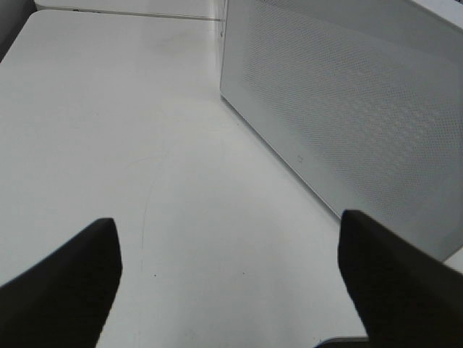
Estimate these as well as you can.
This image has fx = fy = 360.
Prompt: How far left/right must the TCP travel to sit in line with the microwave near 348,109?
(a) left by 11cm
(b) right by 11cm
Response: b

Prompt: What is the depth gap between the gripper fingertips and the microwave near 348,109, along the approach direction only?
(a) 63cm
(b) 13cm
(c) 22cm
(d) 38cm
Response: c

